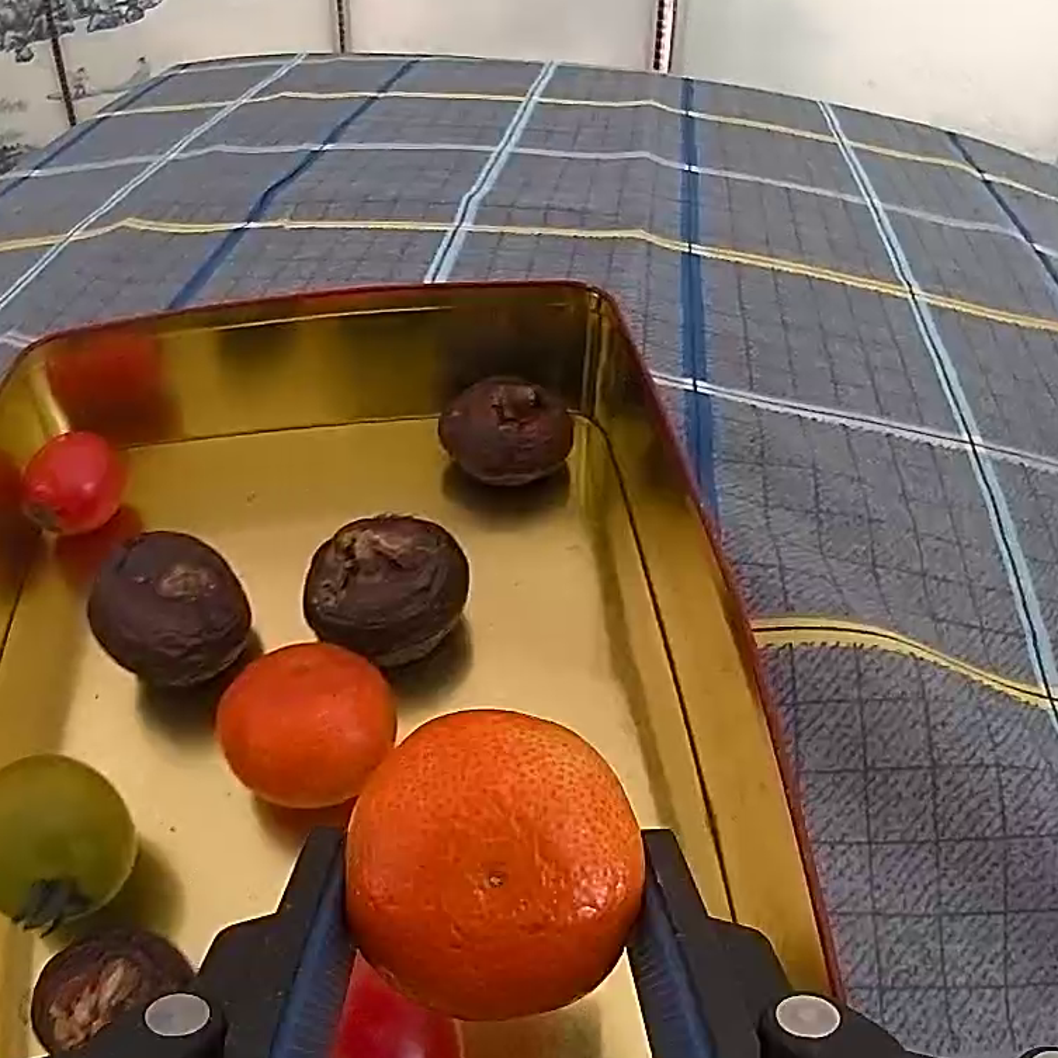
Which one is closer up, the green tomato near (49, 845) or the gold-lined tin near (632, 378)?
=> The green tomato
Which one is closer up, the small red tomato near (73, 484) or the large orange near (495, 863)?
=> The large orange
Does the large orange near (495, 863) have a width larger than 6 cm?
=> Nope
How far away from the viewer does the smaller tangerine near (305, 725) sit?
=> Approximately 16.6 cm
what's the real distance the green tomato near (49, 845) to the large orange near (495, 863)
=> Approximately 10.2 cm
